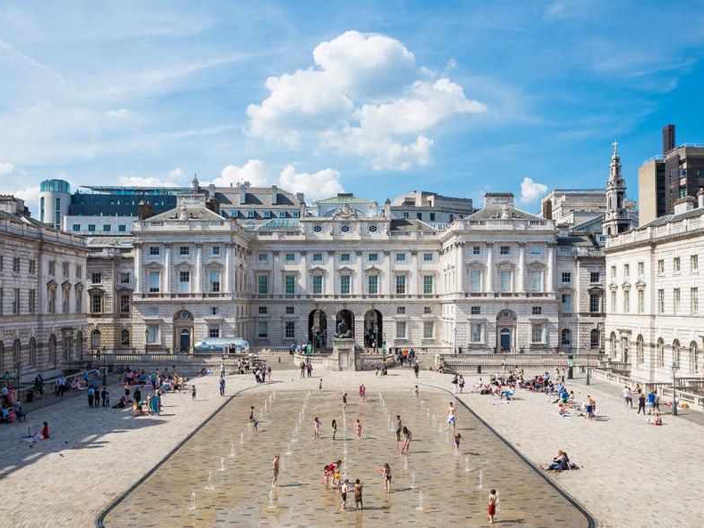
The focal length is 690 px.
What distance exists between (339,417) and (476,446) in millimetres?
10338

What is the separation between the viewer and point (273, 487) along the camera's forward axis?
86.8ft

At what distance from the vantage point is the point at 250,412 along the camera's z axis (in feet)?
127

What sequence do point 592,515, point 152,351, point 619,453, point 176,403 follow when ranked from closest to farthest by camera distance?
point 592,515 < point 619,453 < point 176,403 < point 152,351

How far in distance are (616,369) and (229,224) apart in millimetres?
43289

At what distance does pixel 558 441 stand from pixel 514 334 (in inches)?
1777

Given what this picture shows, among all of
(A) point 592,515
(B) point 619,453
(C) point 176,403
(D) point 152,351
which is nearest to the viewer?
(A) point 592,515

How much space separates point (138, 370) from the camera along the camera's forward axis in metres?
64.3

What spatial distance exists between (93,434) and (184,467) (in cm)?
1014

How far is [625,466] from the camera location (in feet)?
100

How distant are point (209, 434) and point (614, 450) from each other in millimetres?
20555

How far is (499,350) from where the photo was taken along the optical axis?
78.8 meters

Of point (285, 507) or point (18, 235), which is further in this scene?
point (18, 235)

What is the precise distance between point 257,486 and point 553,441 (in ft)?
54.9

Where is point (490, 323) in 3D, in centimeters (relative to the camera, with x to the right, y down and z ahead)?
(1595, 687, 7999)

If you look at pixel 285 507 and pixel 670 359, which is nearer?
pixel 285 507

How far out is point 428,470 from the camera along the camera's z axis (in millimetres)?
29433

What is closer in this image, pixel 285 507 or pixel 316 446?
pixel 285 507

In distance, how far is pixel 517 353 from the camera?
73334mm

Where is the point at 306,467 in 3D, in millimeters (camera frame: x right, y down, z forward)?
(-1967, 8766, 29766)

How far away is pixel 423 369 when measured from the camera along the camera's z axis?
70.7 m

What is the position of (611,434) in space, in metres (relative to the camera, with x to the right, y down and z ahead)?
(13.98, 9.20, 37.59)

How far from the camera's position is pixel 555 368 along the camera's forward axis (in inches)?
2740
